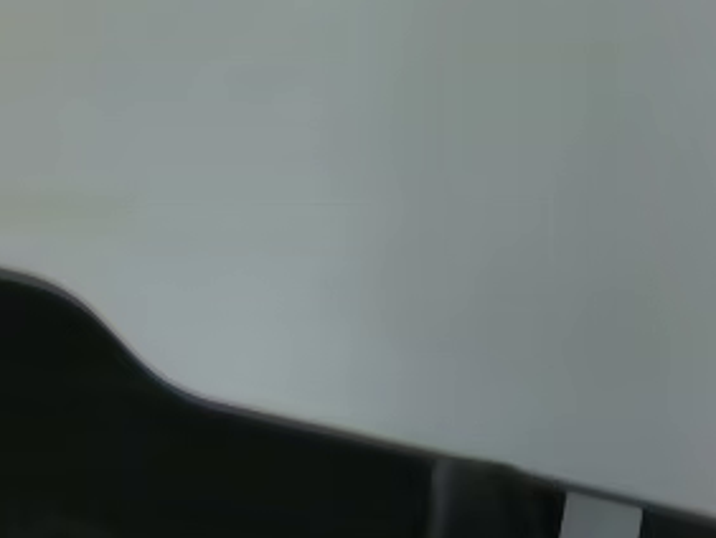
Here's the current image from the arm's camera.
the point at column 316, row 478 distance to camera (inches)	55
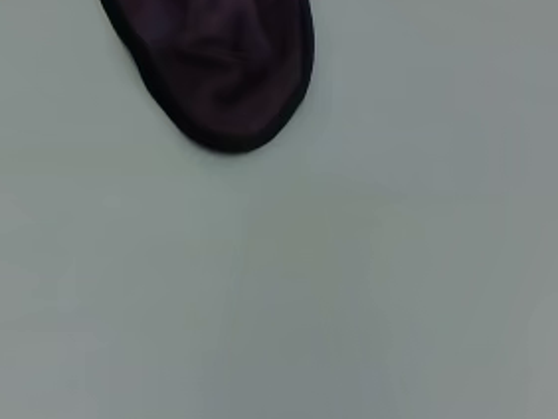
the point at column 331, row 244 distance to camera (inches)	22
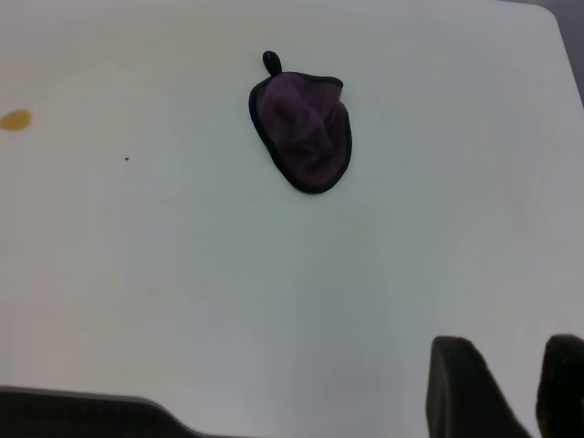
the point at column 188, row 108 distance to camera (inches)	25
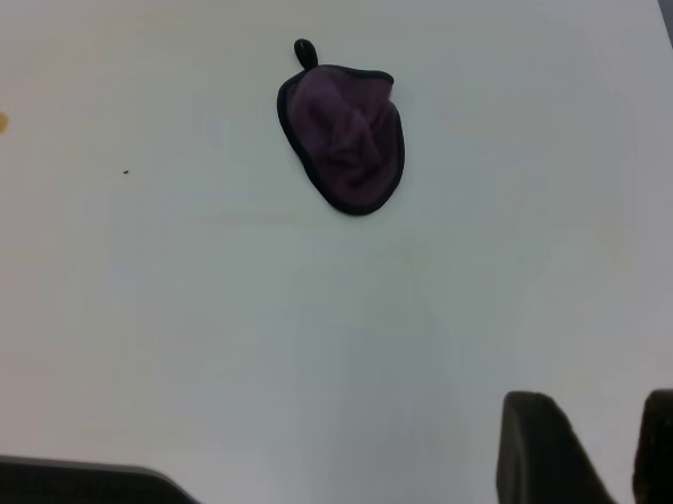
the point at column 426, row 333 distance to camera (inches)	21
